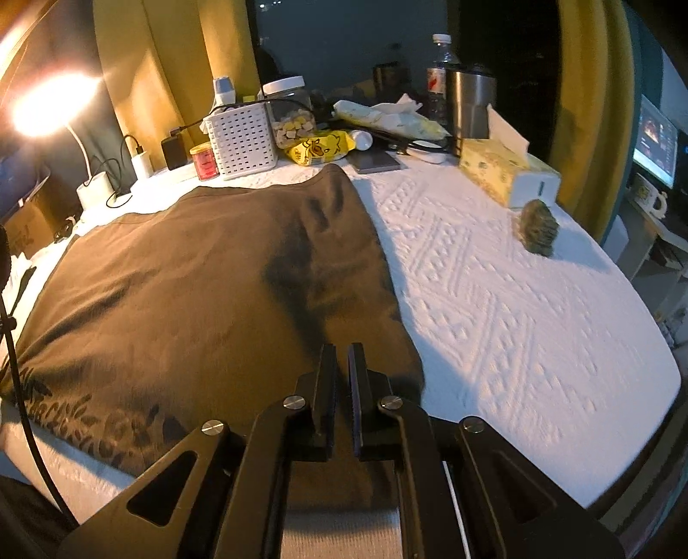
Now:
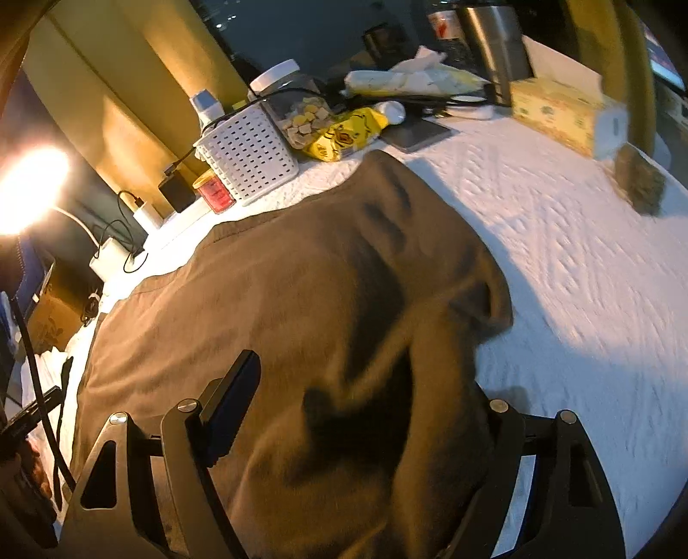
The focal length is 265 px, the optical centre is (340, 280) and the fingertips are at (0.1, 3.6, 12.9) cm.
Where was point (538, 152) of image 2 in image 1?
[460, 194]
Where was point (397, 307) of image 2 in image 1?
[305, 266]
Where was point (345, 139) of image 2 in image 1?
[318, 151]
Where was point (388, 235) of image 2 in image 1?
[317, 221]
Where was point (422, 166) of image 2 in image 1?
[364, 185]
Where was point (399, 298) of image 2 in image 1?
[308, 259]
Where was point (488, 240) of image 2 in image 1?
[383, 238]
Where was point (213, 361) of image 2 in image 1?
[170, 275]
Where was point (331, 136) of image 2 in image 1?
[307, 145]
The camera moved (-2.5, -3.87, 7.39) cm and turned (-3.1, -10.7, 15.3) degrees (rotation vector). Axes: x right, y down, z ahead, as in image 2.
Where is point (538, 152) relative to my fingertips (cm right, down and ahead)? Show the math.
In image 1: (460, 194)
Lens distortion: too large to triangulate
Estimated depth: about 17.3 cm
Right of the camera: about 18.4 cm
Down from the camera: about -11.9 cm
Offset = (right, down, depth) - fingertips = (18.4, -11.9, 17.3) - (0.1, 3.6, 12.9) = (18.3, -15.5, 4.4) cm
Between the fingers? no
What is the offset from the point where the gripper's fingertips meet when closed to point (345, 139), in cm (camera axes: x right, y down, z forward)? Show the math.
In image 1: (318, 151)
Lens distortion: too large to triangulate
Estimated depth: about 27.9 cm
Right of the camera: about 0.7 cm
Down from the camera: about -16.4 cm
Offset = (right, down, depth) - fingertips = (0.7, -16.4, 27.9) - (0.1, 3.6, 12.9) = (0.6, -20.0, 15.0) cm
Between the fingers? no
